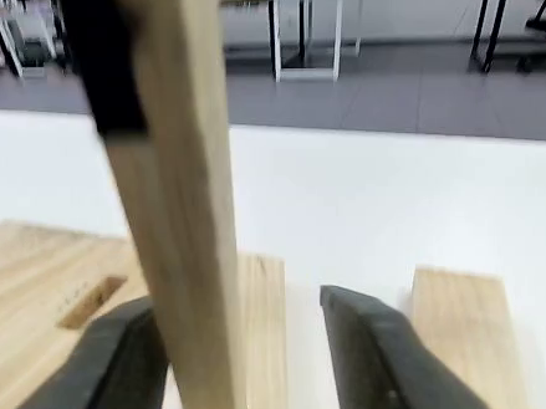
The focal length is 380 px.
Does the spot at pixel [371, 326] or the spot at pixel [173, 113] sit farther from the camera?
the spot at pixel [371, 326]
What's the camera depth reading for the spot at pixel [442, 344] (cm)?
approximately 14.5 centimetres
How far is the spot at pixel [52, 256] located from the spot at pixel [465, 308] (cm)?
approximately 21.3 centimetres
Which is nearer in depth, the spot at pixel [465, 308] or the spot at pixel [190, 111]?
the spot at pixel [190, 111]
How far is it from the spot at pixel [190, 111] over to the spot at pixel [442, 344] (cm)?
approximately 14.1 centimetres
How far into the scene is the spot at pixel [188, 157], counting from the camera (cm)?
approximately 4.9 centimetres
